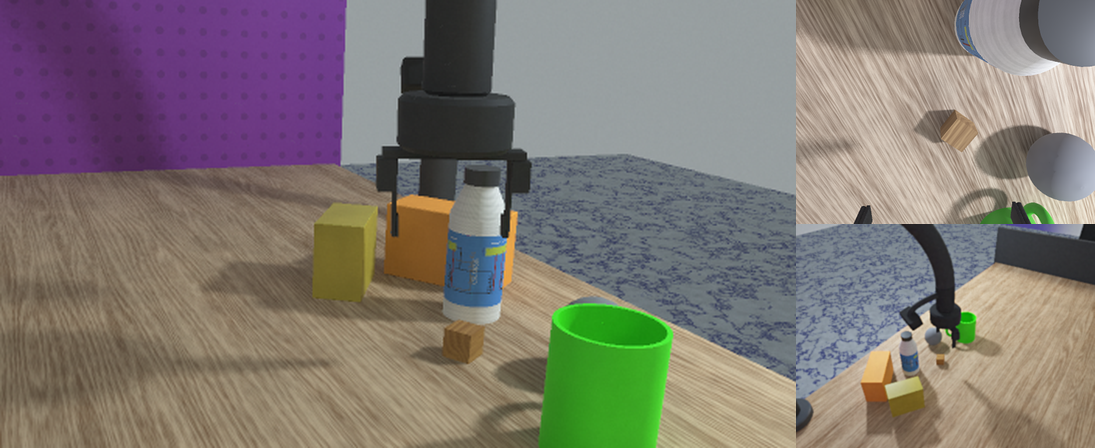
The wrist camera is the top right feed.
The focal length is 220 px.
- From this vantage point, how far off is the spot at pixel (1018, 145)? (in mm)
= 214
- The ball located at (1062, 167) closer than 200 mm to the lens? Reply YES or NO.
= YES
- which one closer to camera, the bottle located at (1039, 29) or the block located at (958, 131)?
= bottle
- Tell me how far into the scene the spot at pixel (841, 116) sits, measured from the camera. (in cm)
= 19.4
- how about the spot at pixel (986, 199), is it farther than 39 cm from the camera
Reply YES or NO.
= NO
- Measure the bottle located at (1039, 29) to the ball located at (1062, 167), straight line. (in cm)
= 14.0
